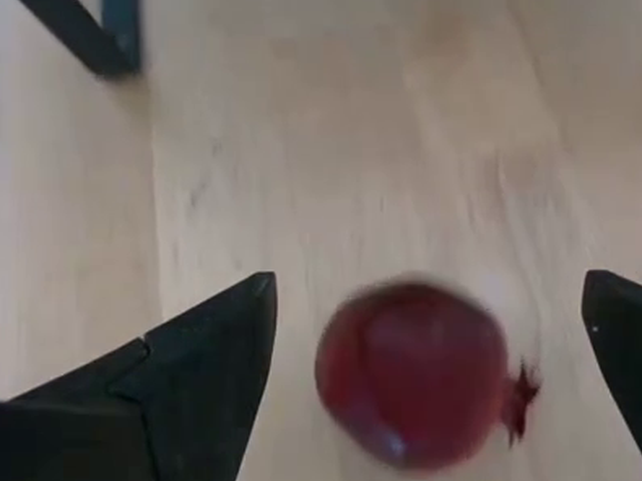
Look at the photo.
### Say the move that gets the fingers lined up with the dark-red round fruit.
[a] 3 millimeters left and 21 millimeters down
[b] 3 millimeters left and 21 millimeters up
a

